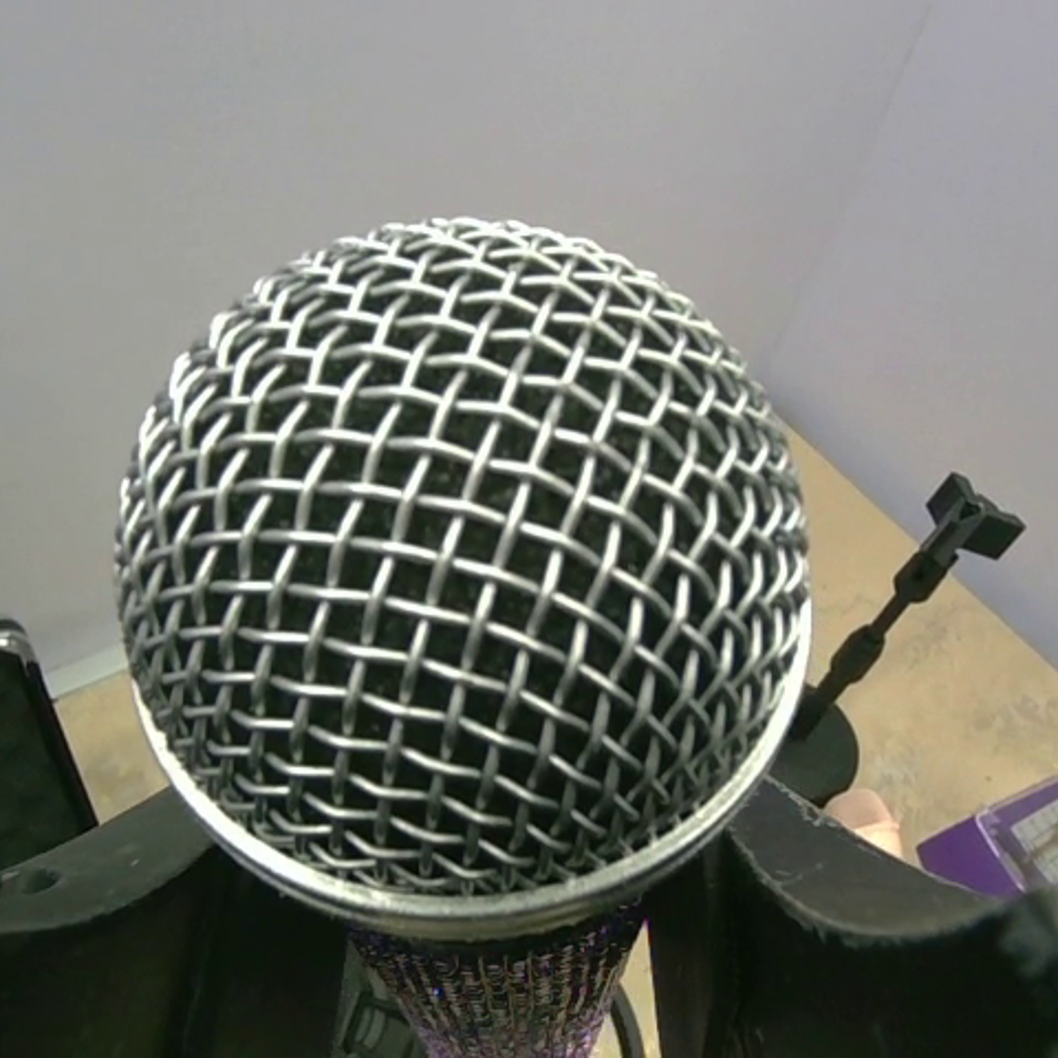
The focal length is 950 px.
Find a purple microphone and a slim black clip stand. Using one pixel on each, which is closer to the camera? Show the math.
Purple microphone: at (463, 574), depth: about 7.0 cm
Slim black clip stand: at (821, 754), depth: about 71.4 cm
Comparison: 7.0 < 71.4
Closer: purple microphone
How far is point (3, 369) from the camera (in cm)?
48.6
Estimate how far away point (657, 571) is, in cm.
7.3
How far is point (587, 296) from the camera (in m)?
0.077
